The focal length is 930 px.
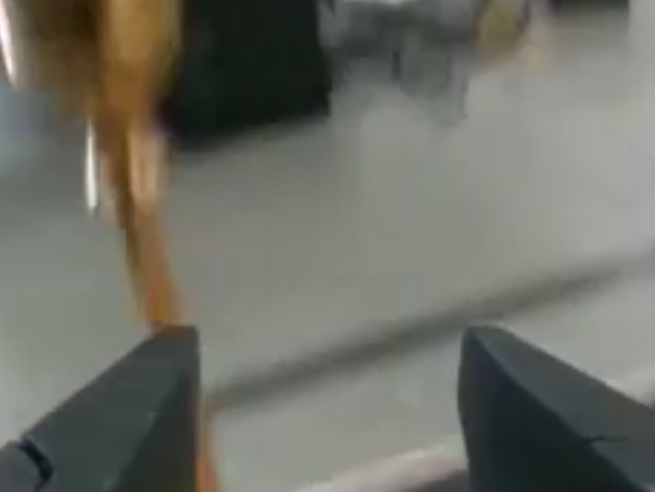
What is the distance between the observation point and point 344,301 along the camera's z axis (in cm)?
189.5

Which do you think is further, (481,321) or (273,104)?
(273,104)

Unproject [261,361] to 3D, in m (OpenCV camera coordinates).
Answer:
(-0.129, 0.218, 1.766)

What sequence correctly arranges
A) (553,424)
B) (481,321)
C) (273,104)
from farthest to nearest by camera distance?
1. (273,104)
2. (481,321)
3. (553,424)

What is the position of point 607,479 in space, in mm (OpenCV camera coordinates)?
(21, 18, 74)

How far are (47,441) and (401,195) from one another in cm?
216.0

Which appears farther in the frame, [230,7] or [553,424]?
[230,7]

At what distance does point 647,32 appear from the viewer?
9.316 feet

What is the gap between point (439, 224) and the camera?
82.31 inches

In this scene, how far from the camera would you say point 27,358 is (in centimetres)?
178.5

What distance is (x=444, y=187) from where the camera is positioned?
222.1cm

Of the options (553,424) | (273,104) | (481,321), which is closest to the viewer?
(553,424)

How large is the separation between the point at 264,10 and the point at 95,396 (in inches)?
94.51

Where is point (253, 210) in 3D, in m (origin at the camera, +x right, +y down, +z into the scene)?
(-0.186, -0.088, 2.255)

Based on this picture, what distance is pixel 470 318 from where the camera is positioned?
1.809m

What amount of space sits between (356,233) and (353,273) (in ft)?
0.515

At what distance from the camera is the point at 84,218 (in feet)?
7.231

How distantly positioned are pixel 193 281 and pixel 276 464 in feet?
1.882

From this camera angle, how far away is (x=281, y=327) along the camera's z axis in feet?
6.047

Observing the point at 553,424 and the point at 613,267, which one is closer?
the point at 553,424

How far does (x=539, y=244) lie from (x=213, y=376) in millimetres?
741

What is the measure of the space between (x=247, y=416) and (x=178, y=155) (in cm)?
106.2

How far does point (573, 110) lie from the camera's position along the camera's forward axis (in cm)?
248.7
